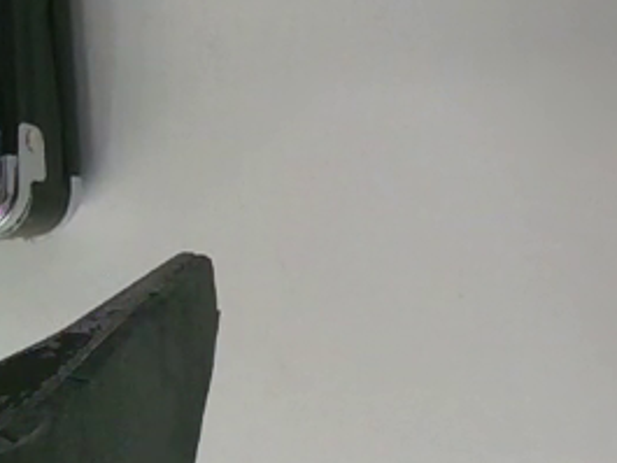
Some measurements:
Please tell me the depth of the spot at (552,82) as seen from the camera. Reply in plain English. From where the picture was taken, the spot at (552,82) is about 0.251 metres away.
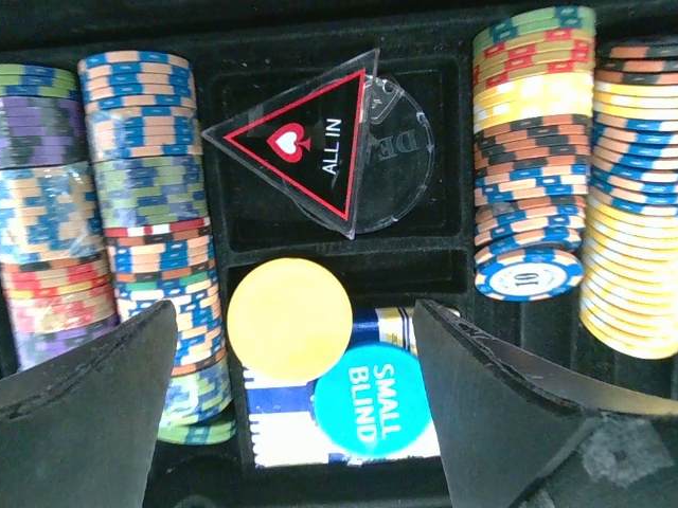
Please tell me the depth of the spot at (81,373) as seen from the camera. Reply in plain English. From where the picture was taken, the spot at (81,373) is about 0.083 metres away.
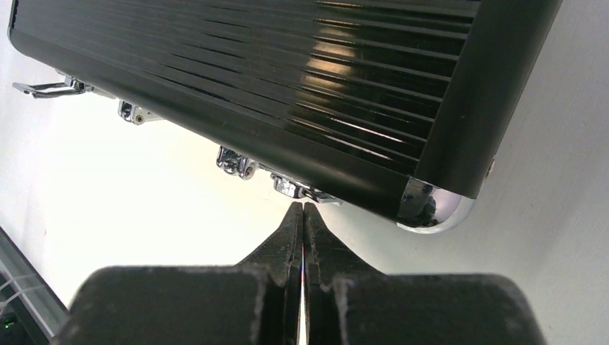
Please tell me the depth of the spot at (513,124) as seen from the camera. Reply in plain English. From where the picture was taken, the spot at (513,124) is about 0.123 metres away.
